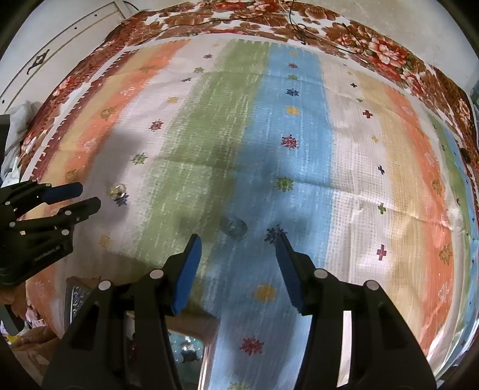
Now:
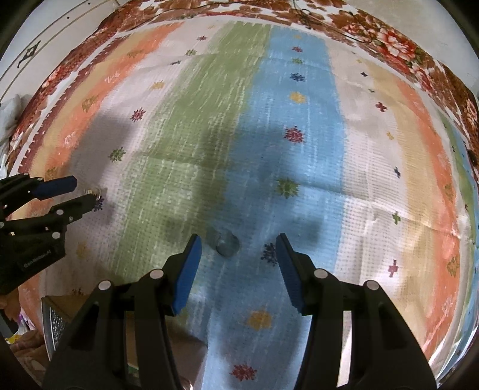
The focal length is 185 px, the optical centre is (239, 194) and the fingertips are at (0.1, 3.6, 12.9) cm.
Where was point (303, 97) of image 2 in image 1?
[297, 110]
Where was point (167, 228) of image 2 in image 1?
[187, 217]
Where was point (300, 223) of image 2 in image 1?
[295, 212]
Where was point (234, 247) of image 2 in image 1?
[242, 231]
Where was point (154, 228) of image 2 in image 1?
[176, 218]
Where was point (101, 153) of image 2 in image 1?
[124, 157]
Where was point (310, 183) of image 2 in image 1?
[303, 180]
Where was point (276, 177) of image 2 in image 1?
[275, 176]
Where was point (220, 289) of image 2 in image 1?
[232, 267]
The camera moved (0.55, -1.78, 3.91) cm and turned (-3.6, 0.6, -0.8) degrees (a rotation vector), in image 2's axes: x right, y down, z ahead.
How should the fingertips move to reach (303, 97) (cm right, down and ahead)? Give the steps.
In image 1: (297, 110)
Lens distortion: too large to triangulate
Estimated depth ≈ 20.0 cm
Right of the camera ≈ 8.1 cm
Down from the camera ≈ -12.2 cm
From the fingertips = (right, down, depth) − fingertips = (8.1, -12.2, 20.0) − (0.1, 3.6, 12.9) = (8.0, -15.8, 7.1) cm
Between the fingers? no
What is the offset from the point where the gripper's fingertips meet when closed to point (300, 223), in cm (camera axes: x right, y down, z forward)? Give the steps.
In image 1: (295, 212)
Lens distortion: small
Without the rotation = (295, 212) rotated by (3.6, -0.6, 0.8) degrees = (292, 201)
Shift in y = 201 − 223 = -22 px
Pixels from centre = 201 − 194 = 7 px
Depth = (focal length × move down − pixels from centre × move ahead) ÷ shift = (185 × (-1.78) − 7 × 3.91) ÷ (-22) = (-329.3 − 27.37) ÷ (-22) = -356.67 ÷ (-22) = 16.2 cm
Right of the camera ≈ 5.6 cm
Down from the camera ≈ 2.7 cm
From the fingertips = (right, down, depth) − fingertips = (5.6, 2.7, 16.2) − (0.1, 3.6, 12.9) = (5.5, -0.9, 3.3) cm
Between the fingers? no
